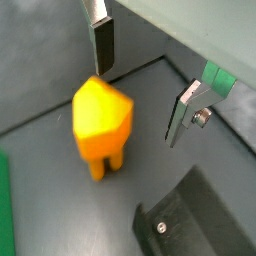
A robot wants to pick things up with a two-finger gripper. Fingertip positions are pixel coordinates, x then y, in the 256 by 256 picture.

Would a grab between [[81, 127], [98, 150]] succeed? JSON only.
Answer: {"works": false, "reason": "too_narrow"}

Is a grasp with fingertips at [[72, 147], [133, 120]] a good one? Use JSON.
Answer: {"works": true}

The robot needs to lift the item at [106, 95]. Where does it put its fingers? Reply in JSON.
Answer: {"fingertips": [[69, 138], [137, 122]]}

